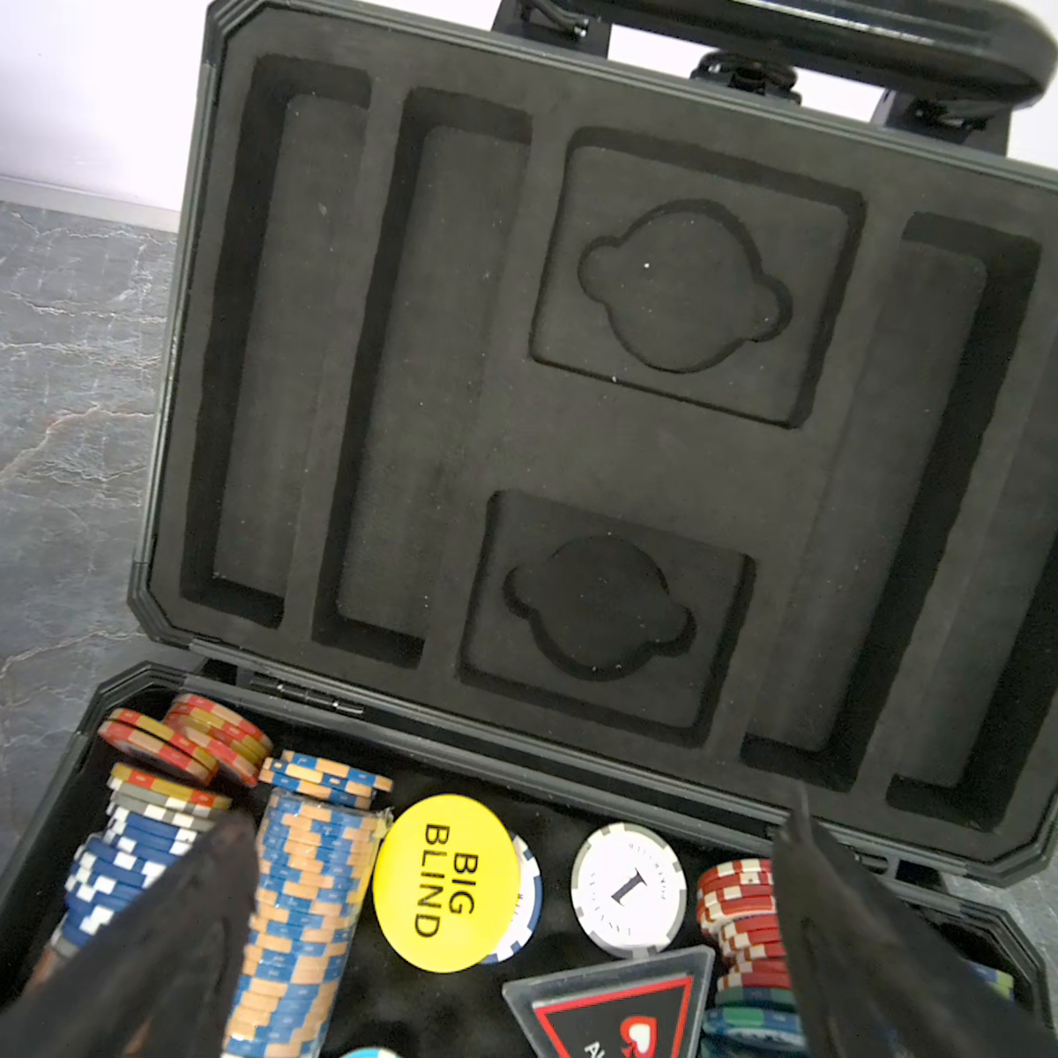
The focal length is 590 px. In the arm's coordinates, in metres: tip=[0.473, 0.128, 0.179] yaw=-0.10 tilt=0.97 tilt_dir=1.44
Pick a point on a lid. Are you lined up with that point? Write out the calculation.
Lid: at (692, 416)
Spot straight below the gripper: (490, 863)
Error right in the image: about 0.056 m
Error up in the image: about 0.111 m
Image right, in the arm's axes = (cos(yaw), sin(yaw)) = (cos(-0.10), sin(-0.10)) = (0.995, -0.100)
Image up, in the arm's axes = (-sin(yaw), cos(yaw)) = (0.100, 0.995)
Move = error right * image right + error up * image up = 0.056 * (0.995, -0.100) + 0.111 * (0.100, 0.995) = (0.067, 0.105) m
Target = tip + move = (0.473, 0.128) + (0.067, 0.105) = (0.540, 0.233) m
Distance to move = sqrt(0.067^2 + 0.105^2) = 0.125 m
Lined up (within 0.02 m)? 0.125 >= 0.02, so no
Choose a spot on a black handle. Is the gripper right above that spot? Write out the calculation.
Black handle: at (939, 49)
Spot straight below the gripper: (490, 863)
Error right in the image: about 0.099 m
Error up in the image: about 0.159 m
Image right, in the arm's axes = (cos(yaw), sin(yaw)) = (cos(-0.10), sin(-0.10)) = (0.995, -0.100)
Image up, in the arm's axes = (-sin(yaw), cos(yaw)) = (0.100, 0.995)
Move = error right * image right + error up * image up = 0.099 * (0.995, -0.100) + 0.159 * (0.100, 0.995) = (0.114, 0.148) m
Target = tip + move = (0.473, 0.128) + (0.114, 0.148) = (0.587, 0.276) m
Distance to move = sqrt(0.114^2 + 0.148^2) = 0.187 m
Lined up (within 0.02 m)? 0.187 >= 0.02, so no
